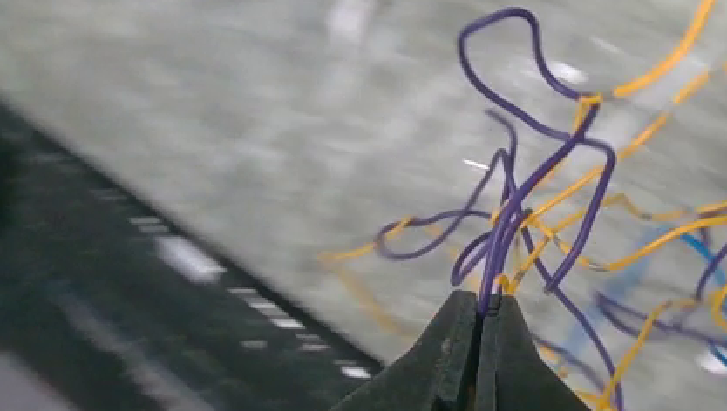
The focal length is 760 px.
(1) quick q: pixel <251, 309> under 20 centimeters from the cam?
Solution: No.
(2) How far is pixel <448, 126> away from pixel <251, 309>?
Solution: They're about 12.5 centimeters apart.
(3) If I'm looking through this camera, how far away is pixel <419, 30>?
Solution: 27.1 centimeters, roughly.
